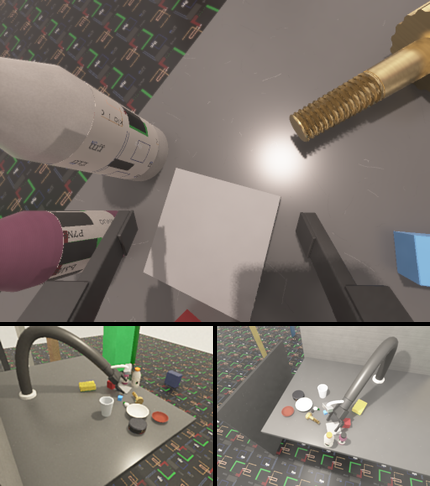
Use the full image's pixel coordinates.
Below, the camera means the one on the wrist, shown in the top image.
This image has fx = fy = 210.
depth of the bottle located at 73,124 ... 4.1 inches
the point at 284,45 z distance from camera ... 6.7 inches
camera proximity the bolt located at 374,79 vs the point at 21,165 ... the bolt located at 374,79
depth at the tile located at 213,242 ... 5.8 inches
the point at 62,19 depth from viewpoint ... 70.1 inches
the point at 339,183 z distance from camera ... 5.4 inches
